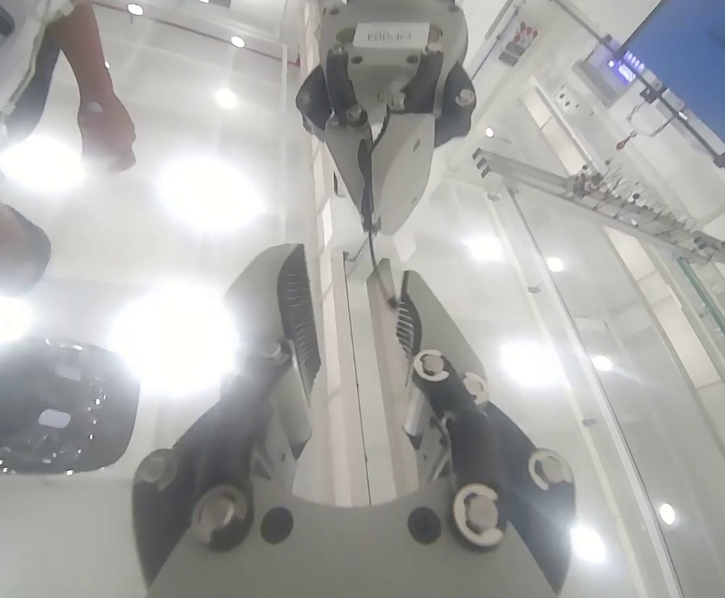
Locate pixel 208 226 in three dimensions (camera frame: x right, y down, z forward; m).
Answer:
(-2.300, -1.078, 5.089)

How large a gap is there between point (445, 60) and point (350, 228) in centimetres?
530.6

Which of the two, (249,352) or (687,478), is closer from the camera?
(249,352)

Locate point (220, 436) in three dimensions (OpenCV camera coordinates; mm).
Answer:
(-29, 28, 71)

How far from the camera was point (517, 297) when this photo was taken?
16.462 ft

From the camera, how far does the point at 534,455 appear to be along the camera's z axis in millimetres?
74

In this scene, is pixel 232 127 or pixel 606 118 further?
pixel 232 127

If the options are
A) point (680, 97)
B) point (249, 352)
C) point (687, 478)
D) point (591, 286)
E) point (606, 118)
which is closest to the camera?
point (249, 352)

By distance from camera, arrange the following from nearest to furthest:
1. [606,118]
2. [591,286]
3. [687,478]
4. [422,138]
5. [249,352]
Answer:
[249,352]
[422,138]
[687,478]
[606,118]
[591,286]

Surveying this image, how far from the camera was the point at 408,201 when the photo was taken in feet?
0.489

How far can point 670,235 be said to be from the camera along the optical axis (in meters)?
4.791

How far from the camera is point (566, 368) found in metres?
4.436

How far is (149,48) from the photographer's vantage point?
545.3 cm

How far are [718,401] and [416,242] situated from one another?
4506 mm

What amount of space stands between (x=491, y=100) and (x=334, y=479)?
4.922m

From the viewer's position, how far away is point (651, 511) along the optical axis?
362.1cm

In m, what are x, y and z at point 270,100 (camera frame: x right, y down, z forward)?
(-1.732, -3.725, 6.268)

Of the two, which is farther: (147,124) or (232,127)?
(232,127)

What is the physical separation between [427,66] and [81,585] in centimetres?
270.7

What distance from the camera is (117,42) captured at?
5219mm

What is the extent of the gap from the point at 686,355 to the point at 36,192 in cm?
854.7

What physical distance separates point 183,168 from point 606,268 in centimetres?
659.0

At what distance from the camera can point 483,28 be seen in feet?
12.019
